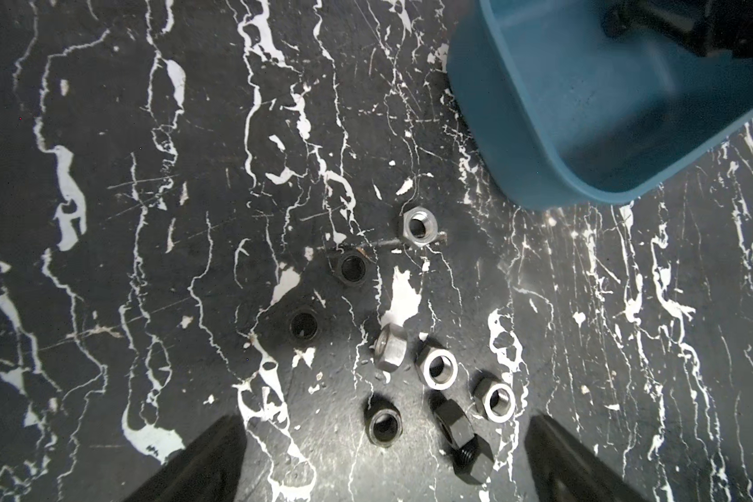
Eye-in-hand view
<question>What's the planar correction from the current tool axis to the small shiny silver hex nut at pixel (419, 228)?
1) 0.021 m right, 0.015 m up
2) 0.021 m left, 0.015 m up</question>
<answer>1) 0.021 m right, 0.015 m up</answer>
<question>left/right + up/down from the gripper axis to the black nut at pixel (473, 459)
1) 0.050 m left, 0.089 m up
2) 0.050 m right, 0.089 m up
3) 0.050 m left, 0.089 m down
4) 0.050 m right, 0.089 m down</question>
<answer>4) 0.050 m right, 0.089 m down</answer>
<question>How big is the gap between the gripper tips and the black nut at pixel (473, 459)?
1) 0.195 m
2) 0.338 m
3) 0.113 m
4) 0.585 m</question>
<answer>3) 0.113 m</answer>
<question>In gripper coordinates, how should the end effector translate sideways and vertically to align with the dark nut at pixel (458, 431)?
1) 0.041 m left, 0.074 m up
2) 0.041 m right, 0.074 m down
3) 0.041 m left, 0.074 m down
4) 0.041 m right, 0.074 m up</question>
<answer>2) 0.041 m right, 0.074 m down</answer>
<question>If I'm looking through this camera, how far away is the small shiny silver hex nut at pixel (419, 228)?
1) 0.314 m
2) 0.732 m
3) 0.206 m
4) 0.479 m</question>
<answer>3) 0.206 m</answer>
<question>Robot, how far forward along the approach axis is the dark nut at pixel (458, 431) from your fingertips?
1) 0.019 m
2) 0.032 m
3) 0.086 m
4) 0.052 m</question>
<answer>4) 0.052 m</answer>
